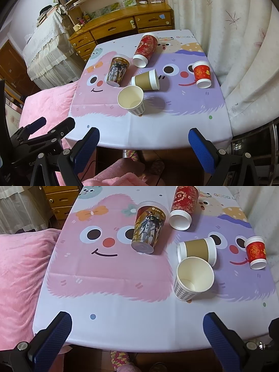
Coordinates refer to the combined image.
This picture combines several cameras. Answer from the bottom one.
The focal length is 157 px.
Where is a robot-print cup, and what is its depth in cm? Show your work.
Location: (149, 229)
Edge pixels: (134, 226), (160, 232)
Apparent span = sqrt((160 - 134)**2 + (232 - 226)**2) = 27 px
True span ~ 6.4 cm
Depth = focal length * true span / apparent span = 157 * 6.4 / 27 = 37.2 cm
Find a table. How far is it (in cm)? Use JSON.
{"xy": [117, 308], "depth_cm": 33.0}
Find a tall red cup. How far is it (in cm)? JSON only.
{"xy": [183, 205], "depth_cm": 40.7}
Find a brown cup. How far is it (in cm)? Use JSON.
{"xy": [197, 250], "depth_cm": 33.9}
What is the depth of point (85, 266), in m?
0.384
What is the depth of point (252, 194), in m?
0.457
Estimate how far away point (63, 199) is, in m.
1.132
